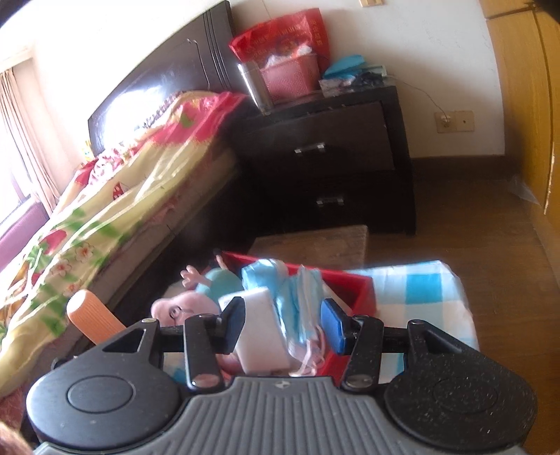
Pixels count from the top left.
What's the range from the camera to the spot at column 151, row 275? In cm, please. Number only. 56.6
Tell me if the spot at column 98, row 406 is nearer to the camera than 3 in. yes
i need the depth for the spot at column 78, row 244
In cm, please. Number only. 45.5
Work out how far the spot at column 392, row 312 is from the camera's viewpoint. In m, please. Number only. 0.324
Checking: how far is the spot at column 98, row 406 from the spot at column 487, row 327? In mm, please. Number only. 686
